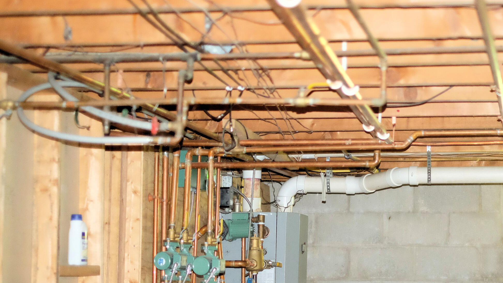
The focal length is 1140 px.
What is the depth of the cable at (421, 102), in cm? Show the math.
Opposite edges: (386, 105), (453, 86)
True size ≈ 27.8 cm
Size in pixels = √((453 − 386)² + (105 − 86)²) = 70 px
Depth = focal length × true size / size in pixels = 1140 × 27.8 / 70 = 452.7 cm
